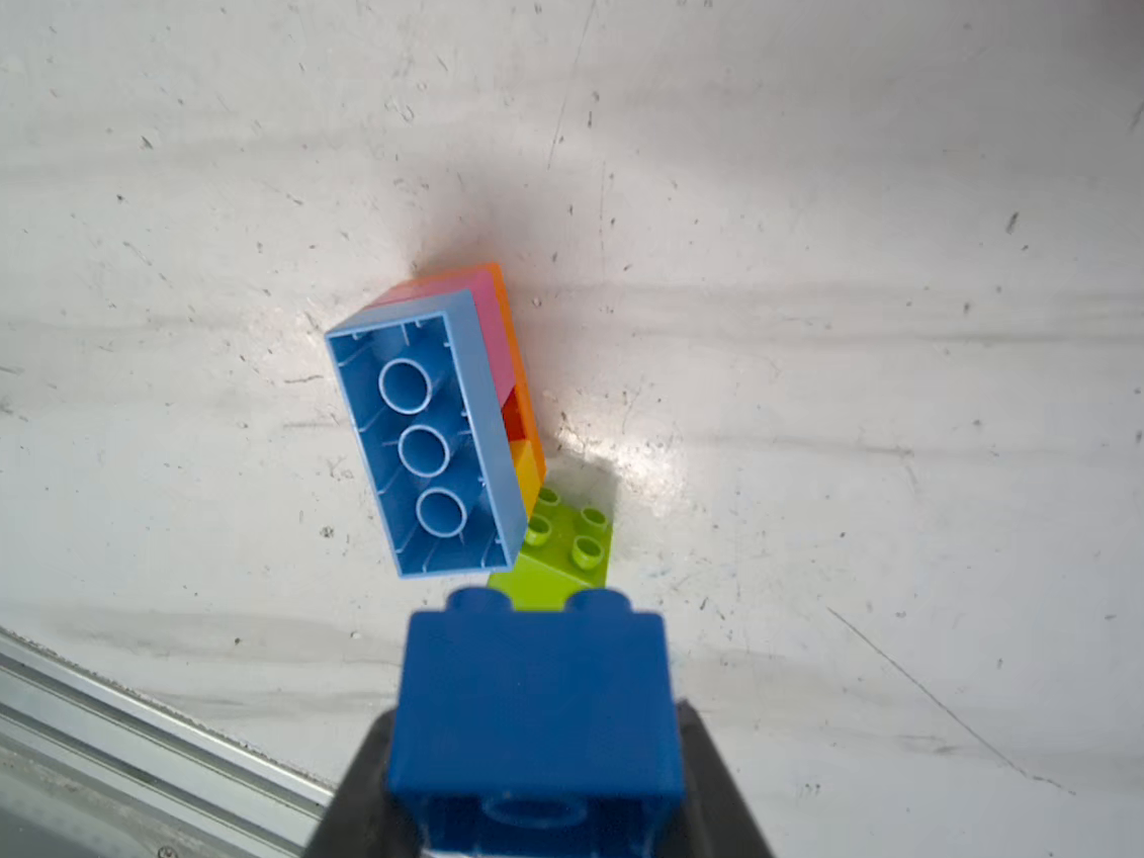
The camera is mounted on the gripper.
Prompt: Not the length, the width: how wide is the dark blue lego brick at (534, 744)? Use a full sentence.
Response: The breadth of the dark blue lego brick at (534, 744) is about 3.1cm.

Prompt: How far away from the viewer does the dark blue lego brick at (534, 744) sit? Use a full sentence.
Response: The dark blue lego brick at (534, 744) has a depth from the camera of 7.4cm.

